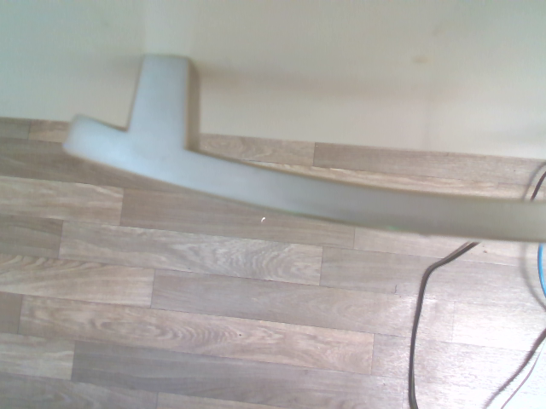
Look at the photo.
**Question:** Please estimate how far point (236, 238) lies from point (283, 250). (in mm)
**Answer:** 81 mm.

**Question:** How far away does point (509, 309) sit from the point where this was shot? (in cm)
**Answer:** 82.6 cm.

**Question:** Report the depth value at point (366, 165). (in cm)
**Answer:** 85.2 cm.

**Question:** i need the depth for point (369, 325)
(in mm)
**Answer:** 838 mm.

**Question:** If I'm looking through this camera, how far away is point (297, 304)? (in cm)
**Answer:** 84.6 cm.

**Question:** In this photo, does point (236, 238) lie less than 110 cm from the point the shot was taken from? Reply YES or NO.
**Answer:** YES.

